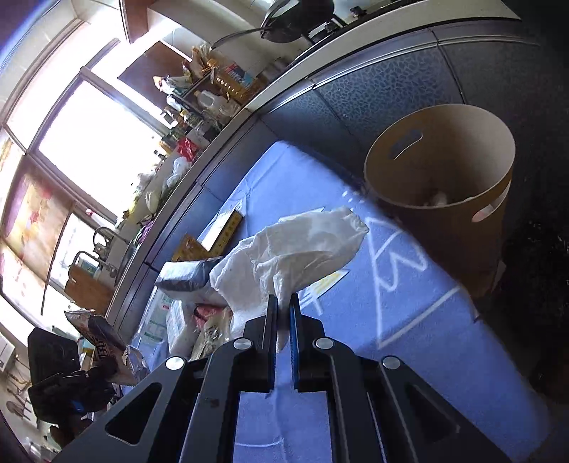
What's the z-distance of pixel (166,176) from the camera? 43.3in.
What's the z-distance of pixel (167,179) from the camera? 42.8in.
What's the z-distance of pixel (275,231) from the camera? 5.0in.
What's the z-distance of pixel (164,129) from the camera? 43.3in.
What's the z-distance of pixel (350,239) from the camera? 4.4in.
